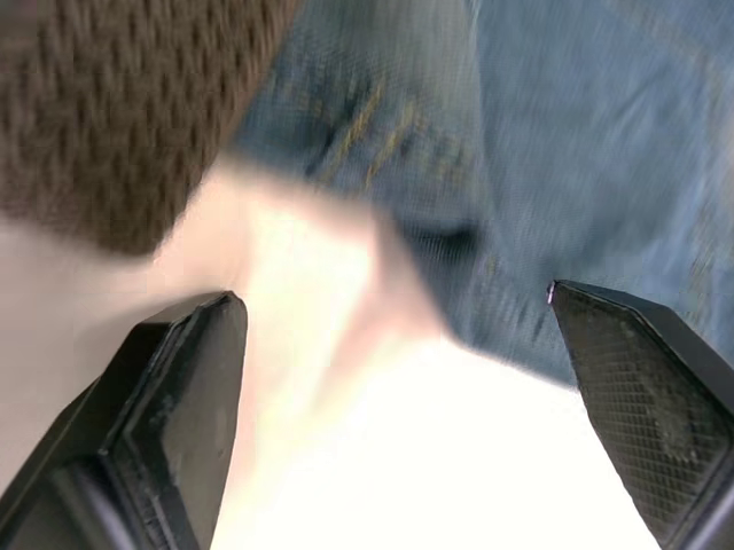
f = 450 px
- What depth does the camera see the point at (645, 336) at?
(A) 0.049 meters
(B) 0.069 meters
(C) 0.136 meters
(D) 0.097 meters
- B
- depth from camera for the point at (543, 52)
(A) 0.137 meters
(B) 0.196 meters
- A
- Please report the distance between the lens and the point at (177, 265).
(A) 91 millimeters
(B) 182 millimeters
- A
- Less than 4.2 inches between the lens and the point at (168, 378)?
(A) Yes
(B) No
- A
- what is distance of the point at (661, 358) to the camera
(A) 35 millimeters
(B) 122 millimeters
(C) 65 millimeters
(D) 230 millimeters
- C
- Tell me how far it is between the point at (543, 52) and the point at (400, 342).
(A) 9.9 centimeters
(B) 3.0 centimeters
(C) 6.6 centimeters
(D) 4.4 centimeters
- A
